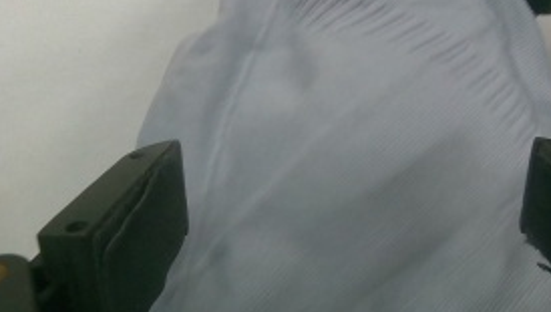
Question: Give me the range from the camera to pixel (51, 196).
Answer: 18.0 cm

Question: Depth to pixel (423, 254), please.
Answer: 10.6 cm

Question: Do you think pixel (163, 198) or pixel (17, 21) is closer to the camera?
Answer: pixel (163, 198)

